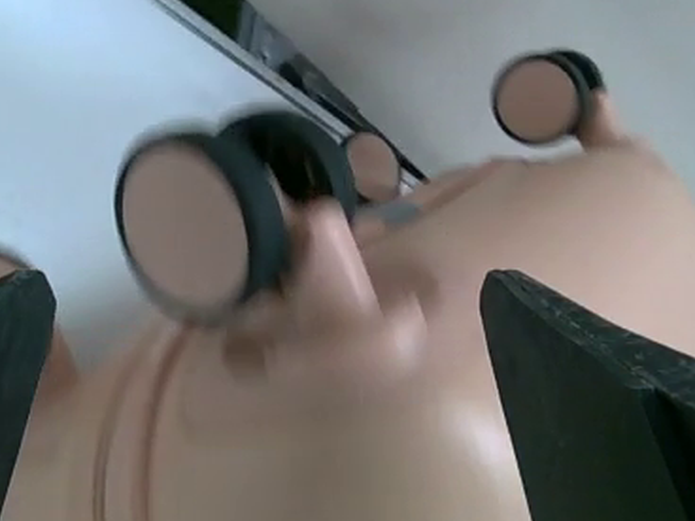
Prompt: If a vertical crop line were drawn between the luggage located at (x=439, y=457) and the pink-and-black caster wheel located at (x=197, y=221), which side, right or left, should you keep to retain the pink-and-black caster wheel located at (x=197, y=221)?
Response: left

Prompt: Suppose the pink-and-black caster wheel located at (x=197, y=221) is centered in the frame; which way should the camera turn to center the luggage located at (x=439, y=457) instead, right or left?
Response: right

